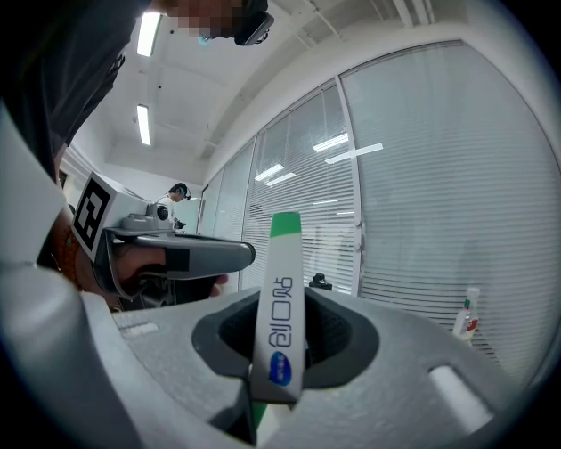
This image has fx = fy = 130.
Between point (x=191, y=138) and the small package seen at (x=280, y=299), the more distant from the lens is point (x=191, y=138).
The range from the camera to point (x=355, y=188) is 59.2 cm.
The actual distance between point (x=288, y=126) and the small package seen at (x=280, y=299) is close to 141.1 cm.
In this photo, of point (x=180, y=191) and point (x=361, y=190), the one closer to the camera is point (x=361, y=190).
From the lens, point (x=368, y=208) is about 54.6 cm away.
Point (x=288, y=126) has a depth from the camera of 109.6 cm.
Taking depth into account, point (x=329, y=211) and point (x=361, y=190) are 20.1 cm apart.
